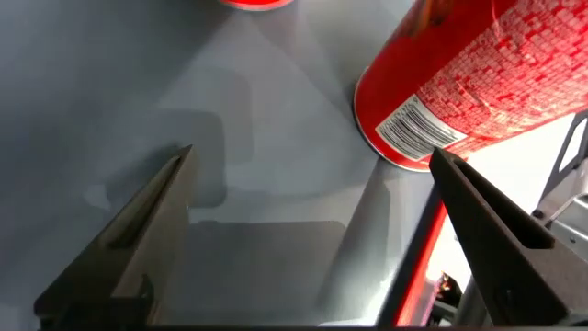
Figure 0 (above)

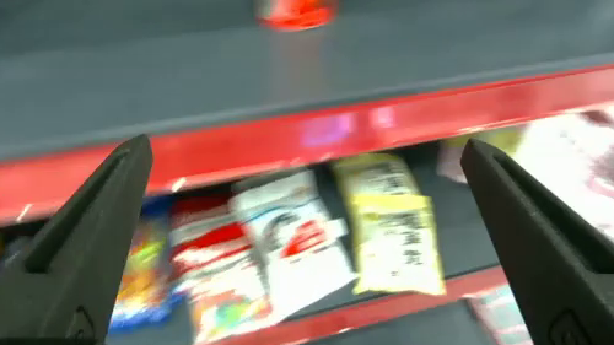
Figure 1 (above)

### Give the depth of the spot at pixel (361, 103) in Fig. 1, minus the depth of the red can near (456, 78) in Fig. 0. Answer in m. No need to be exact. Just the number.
0.23

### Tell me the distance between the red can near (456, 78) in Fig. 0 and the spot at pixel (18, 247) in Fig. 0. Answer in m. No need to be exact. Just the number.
0.17

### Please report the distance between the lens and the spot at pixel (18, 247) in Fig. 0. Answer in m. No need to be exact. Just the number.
0.12

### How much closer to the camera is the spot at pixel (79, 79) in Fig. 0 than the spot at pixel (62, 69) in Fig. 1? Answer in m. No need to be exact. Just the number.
0.20

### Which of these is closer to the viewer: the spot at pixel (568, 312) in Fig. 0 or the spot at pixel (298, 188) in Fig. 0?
spot at pixel (568, 312) in Fig. 0

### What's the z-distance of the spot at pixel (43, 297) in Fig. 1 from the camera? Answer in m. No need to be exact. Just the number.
0.07

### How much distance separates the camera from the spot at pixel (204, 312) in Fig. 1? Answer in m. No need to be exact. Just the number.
0.59

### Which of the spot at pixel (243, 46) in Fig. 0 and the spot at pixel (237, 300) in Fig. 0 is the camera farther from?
spot at pixel (243, 46) in Fig. 0

